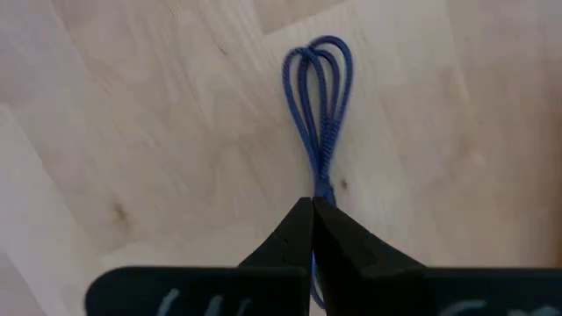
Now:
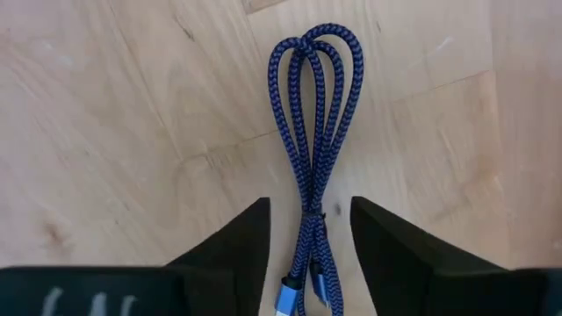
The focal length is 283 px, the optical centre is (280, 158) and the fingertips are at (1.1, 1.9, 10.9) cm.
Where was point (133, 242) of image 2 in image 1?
[181, 215]
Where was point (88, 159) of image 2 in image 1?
[148, 149]
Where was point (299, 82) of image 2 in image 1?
[306, 80]
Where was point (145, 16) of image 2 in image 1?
[192, 40]
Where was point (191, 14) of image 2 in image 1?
[225, 36]
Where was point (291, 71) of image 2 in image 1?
[299, 73]
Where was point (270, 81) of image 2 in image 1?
[284, 80]
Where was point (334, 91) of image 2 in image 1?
[333, 86]
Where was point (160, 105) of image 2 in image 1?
[202, 106]
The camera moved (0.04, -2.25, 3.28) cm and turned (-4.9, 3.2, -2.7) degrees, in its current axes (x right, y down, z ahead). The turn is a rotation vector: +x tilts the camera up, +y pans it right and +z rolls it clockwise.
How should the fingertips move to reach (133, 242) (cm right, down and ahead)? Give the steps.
In image 1: (181, 215)
Lens distortion: small
Corrected for the turn = (181, 215) rotated by (4.9, -3.2, 2.7) degrees = (162, 186)
Disparity in y = 186 - 242 = -56 px
Pixels from centre = 186 - 158 = 28 px
Depth = (focal length * move down - pixels from centre * move ahead) / disparity = (283 * (-2.25) - 28 * 3.28) / (-56) = (-636.75 - 91.84) / (-56) = -728.59 / (-56) = 13.0 cm
Right of the camera = (x - centre x) * depth / focal length = (133 - 280) * 13.0 / 283 = -6.8 cm
Down from the camera = (y - centre y) * depth / focal length = (242 - 158) * 13.0 / 283 = 3.9 cm
From the fingertips = (right, down, depth) - fingertips = (-6.8, 3.9, 13.0) - (1.1, 1.9, 10.9) = (-7.9, 2.0, 2.1) cm
If I closed now, would that point be between the fingertips? no
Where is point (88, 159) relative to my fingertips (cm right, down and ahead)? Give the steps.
In image 1: (148, 149)
Lens distortion: small
Corrected for the turn = (148, 149) rotated by (4.9, -3.2, 2.7) degrees = (128, 117)
Disparity in y = 117 - 159 = -42 px
Pixels from centre = 117 - 158 = -41 px
Depth = (focal length * move down - pixels from centre * move ahead) / disparity = (283 * (-2.25) - (-41) * 3.28) / (-42) = (-636.75 - (-134.48)) / (-42) = -502.27 / (-42) = 12.0 cm
Right of the camera ~ -8.3 cm
Down from the camera ~ 0.0 cm
From the fingertips = (right, down, depth) - fingertips = (-8.3, 0.0, 12.0) - (1.1, 1.9, 10.9) = (-9.4, -1.9, 1.1) cm
If I closed now, would that point be between the fingertips? no
